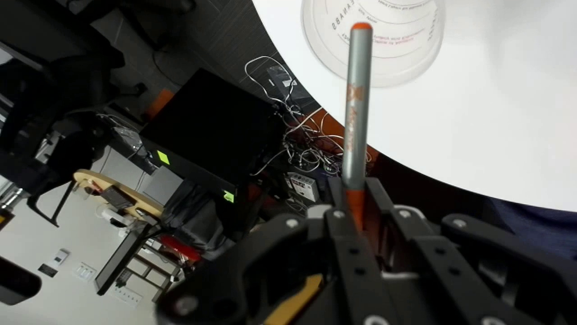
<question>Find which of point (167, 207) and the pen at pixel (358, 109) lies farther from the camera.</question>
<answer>Point (167, 207).</answer>
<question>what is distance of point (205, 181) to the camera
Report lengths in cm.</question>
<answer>184.7 cm.</answer>
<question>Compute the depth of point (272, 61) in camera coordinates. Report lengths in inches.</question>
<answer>62.2 in.</answer>
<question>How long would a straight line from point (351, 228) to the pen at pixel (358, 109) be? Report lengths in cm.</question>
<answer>6.4 cm.</answer>
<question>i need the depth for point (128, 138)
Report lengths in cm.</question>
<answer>350.9 cm.</answer>
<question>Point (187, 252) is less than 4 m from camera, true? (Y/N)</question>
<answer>Y.</answer>
